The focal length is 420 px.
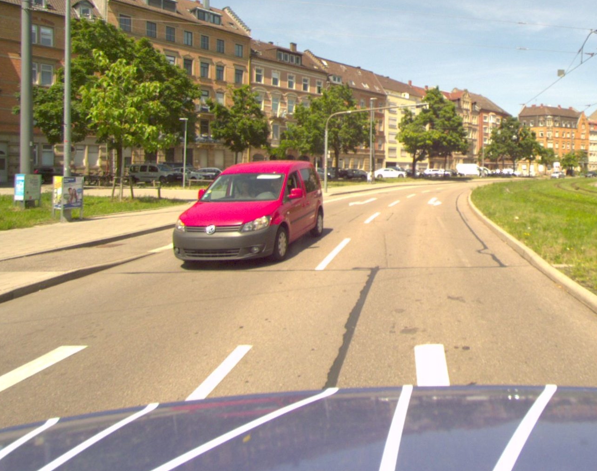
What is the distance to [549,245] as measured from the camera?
7651 mm

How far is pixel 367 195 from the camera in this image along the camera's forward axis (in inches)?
1108

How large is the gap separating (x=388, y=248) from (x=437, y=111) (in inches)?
1973

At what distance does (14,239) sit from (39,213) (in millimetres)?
5838

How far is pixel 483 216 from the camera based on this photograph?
12.5 m

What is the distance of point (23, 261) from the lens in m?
9.60

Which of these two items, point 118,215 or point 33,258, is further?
point 118,215

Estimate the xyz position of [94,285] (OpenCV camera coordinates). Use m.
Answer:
(-2.98, 0.70, 7.85)

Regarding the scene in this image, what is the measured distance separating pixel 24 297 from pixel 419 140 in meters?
50.6

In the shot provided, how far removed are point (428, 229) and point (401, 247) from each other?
2680 mm

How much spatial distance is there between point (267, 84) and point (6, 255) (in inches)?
2059

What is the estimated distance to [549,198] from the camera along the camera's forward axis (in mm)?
18482

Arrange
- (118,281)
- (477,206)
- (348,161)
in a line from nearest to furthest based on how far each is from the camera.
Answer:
(118,281)
(477,206)
(348,161)

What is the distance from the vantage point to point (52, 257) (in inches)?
391

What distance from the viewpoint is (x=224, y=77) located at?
179ft

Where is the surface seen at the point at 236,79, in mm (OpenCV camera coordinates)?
(-7587, -20838, 58468)

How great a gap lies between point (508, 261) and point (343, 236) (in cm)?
474

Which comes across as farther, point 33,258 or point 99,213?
point 99,213

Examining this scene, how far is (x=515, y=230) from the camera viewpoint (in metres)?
9.34

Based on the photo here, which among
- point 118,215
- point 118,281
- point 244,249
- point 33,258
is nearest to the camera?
point 244,249

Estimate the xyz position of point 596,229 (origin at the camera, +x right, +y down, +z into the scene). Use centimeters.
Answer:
(718, -3, 893)

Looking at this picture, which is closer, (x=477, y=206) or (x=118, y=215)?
(x=477, y=206)

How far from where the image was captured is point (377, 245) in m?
9.52
